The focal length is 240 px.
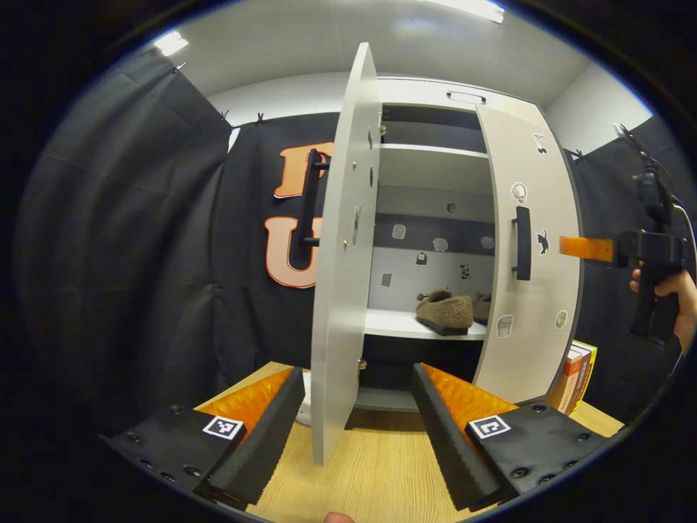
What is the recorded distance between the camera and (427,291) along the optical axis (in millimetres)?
702

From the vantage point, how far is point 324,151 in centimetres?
94.0

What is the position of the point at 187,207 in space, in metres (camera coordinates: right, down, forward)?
(-0.663, -0.255, 0.769)

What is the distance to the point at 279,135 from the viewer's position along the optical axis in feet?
3.267

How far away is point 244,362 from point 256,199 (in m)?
0.888

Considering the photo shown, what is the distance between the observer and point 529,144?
0.359 metres

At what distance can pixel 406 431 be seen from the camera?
1.563 ft

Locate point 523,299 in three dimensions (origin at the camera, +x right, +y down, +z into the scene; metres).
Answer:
(0.348, 0.085, 0.364)

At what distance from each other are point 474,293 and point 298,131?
1.131 m

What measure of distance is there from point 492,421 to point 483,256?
72.3 cm

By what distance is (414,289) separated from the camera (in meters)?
0.709

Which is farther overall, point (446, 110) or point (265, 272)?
point (265, 272)

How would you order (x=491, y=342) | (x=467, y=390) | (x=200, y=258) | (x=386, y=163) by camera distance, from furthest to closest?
(x=200, y=258), (x=386, y=163), (x=491, y=342), (x=467, y=390)

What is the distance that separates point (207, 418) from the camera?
0.061 metres

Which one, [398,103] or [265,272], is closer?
[398,103]

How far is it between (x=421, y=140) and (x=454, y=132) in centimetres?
12.2

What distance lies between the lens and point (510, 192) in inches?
14.73
